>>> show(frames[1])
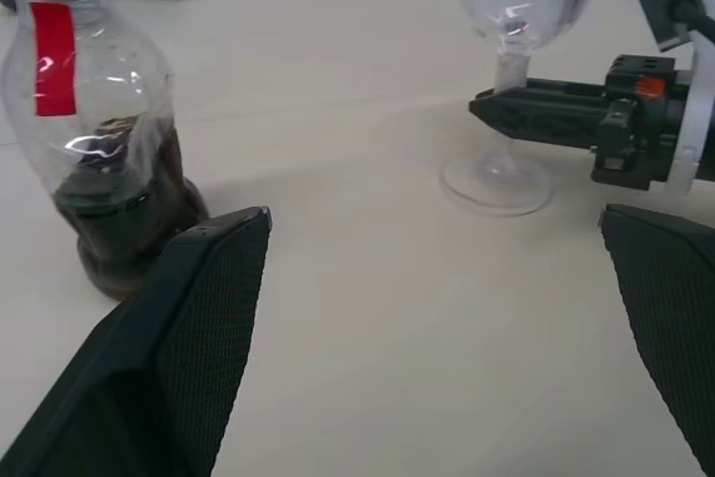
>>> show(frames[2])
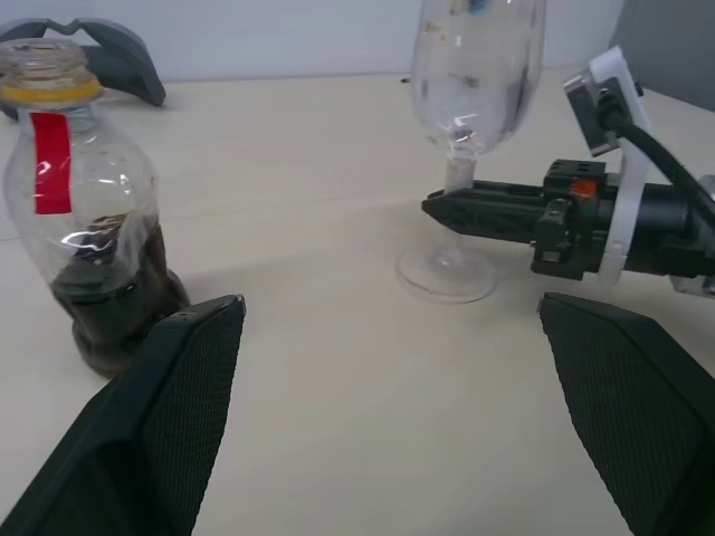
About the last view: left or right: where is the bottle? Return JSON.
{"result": "left"}
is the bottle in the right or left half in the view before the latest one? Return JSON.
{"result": "left"}
